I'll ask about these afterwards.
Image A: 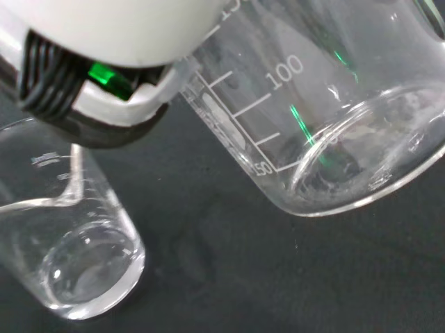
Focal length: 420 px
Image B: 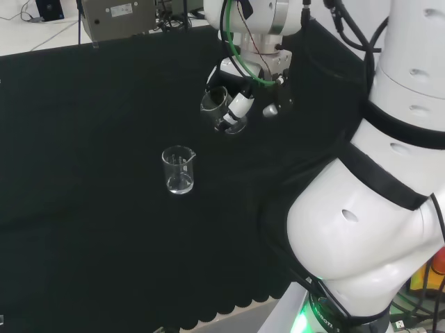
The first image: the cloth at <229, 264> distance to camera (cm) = 26
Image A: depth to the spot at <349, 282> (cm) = 23
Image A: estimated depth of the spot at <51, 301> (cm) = 26
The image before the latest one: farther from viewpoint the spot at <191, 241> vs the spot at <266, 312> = spot at <191, 241>
